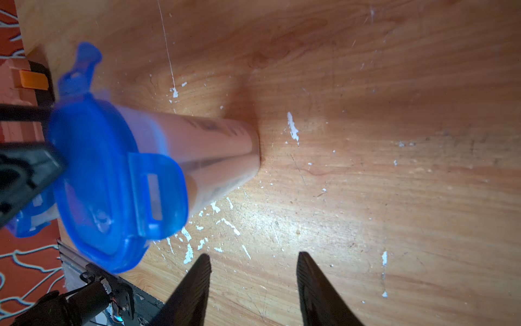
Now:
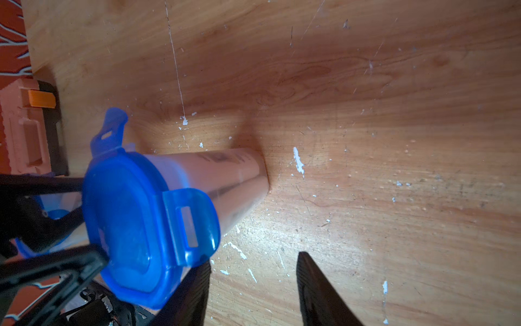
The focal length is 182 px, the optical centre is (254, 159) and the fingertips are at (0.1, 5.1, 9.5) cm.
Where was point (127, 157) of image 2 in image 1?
[95, 105]
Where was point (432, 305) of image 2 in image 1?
[435, 275]
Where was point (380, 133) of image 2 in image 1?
[382, 89]
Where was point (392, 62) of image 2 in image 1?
[396, 5]
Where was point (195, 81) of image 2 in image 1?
[184, 49]
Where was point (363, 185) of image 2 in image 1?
[362, 149]
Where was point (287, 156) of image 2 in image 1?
[281, 122]
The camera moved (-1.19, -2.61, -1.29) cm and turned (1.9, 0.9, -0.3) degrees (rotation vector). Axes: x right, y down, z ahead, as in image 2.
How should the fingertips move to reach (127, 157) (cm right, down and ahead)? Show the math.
In image 1: (95, 105)
Lens distortion: small
Corrected for the turn = (95, 105) rotated by (-1.9, -0.9, 0.3) degrees = (92, 110)
Disparity in y = 110 - 157 = -47 px
Pixels from centre = 110 - 159 = -49 px
Depth = (focal length * move down - pixels from centre * move ahead) / disparity = (182 * (-2.61) - (-49) * (-1.29)) / (-47) = (-475.02 - 63.21) / (-47) = -538.23 / (-47) = 11.5 cm
Right of the camera = (x - centre x) * depth / focal length = (127 - 254) * 11.5 / 182 = -8.0 cm
Down from the camera = (y - centre y) * depth / focal length = (157 - 159) * 11.5 / 182 = -0.1 cm
From the fingertips = (right, down, depth) - fingertips = (-8.0, -0.1, 11.5) - (0.1, 5.1, 9.5) = (-8.1, -5.2, 2.0) cm
Between the fingers? no
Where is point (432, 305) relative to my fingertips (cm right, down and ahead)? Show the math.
In image 1: (435, 275)
Lens distortion: small, but non-square pixels can throw off triangulation
Depth by eye: about 16.1 cm
Right of the camera: about 15.7 cm
Down from the camera: about 12.1 cm
From the fingertips = (right, down, depth) - fingertips = (15.7, 12.1, 16.1) - (0.1, 5.1, 9.5) = (15.6, 7.0, 6.6) cm
Between the fingers? no
